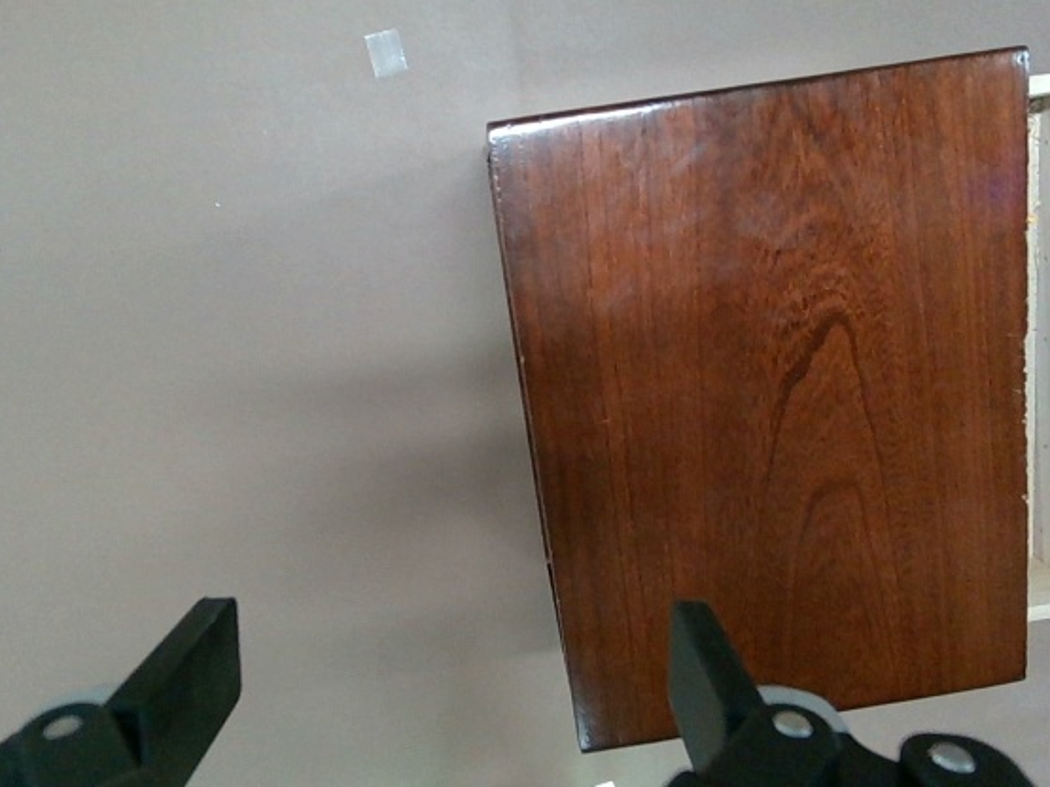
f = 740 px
**The box: how wide? Reply in plain English.**
It's about 25.7 cm across.

**Give me the depth of the box. Reply in plain English.**
The box sits about 36.6 cm away.

